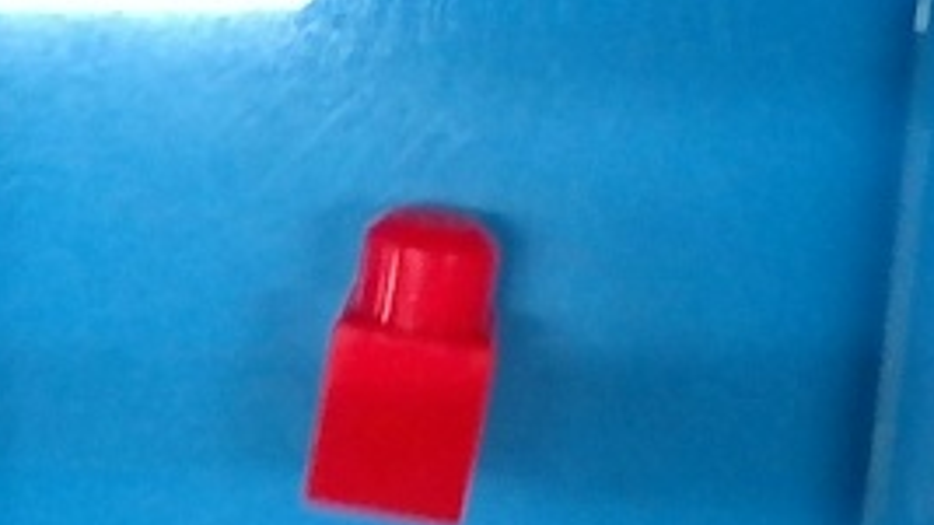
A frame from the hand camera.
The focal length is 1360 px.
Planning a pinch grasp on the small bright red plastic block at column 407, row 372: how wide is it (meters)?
0.03
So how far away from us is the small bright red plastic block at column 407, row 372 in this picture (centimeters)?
26
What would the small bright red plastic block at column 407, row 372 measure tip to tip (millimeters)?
61
